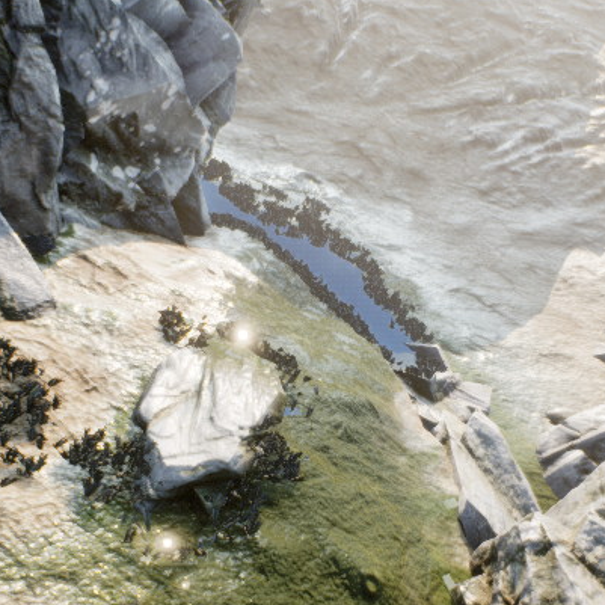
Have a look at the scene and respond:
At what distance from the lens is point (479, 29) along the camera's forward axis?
143 ft

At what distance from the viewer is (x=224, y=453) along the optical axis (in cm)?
699

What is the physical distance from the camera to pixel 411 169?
29707 mm

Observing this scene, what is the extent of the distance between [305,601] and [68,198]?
9.24 meters

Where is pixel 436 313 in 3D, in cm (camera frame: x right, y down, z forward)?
(540, 49, 1883)

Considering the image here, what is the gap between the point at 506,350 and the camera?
17614mm

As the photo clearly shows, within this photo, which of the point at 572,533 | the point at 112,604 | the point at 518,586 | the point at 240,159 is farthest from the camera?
the point at 240,159

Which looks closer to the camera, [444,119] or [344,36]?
[444,119]

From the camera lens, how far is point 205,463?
6.76 m

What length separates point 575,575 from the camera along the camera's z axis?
20.2 ft

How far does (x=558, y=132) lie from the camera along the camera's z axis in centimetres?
3419

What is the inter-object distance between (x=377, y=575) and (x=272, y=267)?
10351mm

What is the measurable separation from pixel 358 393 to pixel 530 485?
542cm

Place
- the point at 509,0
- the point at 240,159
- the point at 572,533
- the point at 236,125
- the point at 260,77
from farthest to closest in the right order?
the point at 509,0
the point at 260,77
the point at 236,125
the point at 240,159
the point at 572,533

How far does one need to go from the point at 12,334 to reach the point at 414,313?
13899mm

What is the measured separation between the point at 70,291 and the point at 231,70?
370 inches

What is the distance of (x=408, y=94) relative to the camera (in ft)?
117

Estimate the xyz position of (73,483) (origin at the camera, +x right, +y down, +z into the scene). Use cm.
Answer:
(-279, 227, 605)

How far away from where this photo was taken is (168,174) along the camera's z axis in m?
13.5

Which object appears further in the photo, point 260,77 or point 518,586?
point 260,77

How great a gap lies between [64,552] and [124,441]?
70.7 inches

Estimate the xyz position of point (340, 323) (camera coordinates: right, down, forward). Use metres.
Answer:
(1.22, 0.73, 14.81)

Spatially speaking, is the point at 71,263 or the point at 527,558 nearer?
the point at 527,558
